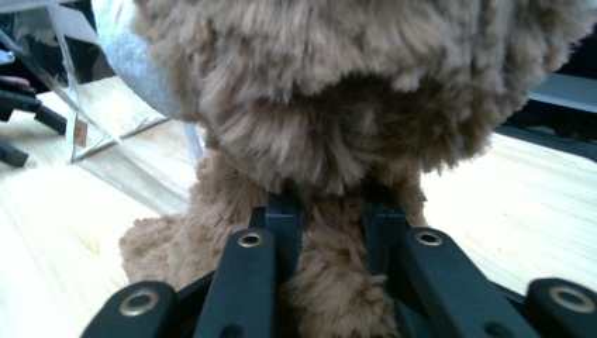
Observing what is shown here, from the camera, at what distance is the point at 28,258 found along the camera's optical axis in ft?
0.833

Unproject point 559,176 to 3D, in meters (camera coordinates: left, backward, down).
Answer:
(-0.317, -0.366, 0.008)

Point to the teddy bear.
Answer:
(338, 141)

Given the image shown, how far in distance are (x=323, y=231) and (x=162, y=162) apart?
1.110ft

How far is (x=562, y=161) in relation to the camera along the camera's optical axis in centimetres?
39.6

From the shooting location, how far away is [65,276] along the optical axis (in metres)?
0.241

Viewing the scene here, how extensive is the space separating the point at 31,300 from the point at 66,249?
4.8 cm

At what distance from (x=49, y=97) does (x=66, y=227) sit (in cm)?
37.9

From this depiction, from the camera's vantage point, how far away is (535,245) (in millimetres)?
277

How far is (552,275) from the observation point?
251 mm

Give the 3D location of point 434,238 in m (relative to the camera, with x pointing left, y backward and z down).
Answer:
(-0.032, -0.070, 0.016)

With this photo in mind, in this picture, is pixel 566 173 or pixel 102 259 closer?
pixel 102 259

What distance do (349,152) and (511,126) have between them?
222.0 centimetres

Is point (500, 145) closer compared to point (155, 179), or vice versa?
point (155, 179)

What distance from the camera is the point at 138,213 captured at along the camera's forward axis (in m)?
0.301

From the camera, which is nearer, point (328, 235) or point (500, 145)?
point (328, 235)

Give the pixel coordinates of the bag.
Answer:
[85, 106]

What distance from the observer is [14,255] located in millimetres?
256

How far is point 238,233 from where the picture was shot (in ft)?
0.240
